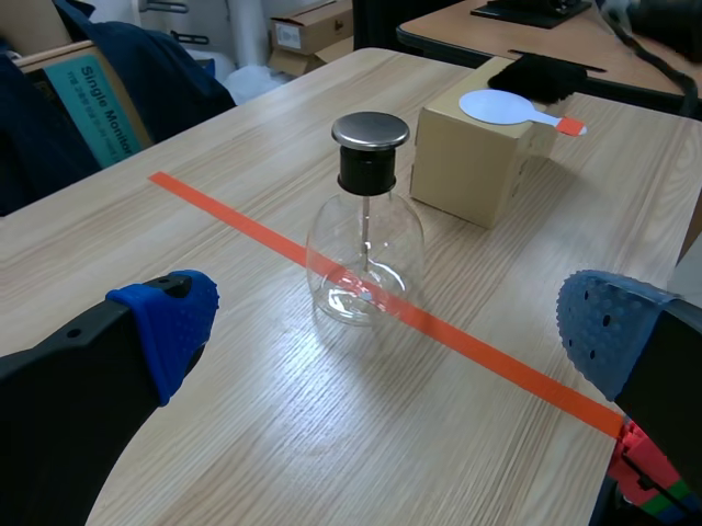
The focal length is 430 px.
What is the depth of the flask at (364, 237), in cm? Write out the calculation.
True size ~ 15.8 cm
Edges: (364, 112), (364, 324)
Apparent size = 324 - 112 = 212 px
Depth = focal length * true size / apparent size = 430 * 15.8 / 212 = 32.0 cm
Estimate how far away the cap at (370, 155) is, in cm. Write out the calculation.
True size ~ 5.3 cm
Edges: (370, 112), (370, 195)
Apparent size = 195 - 112 = 83 px
Depth = focal length * true size / apparent size = 430 * 5.3 / 83 = 27.5 cm
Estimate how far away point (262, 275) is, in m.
0.391
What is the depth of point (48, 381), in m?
0.064
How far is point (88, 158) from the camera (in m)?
0.550
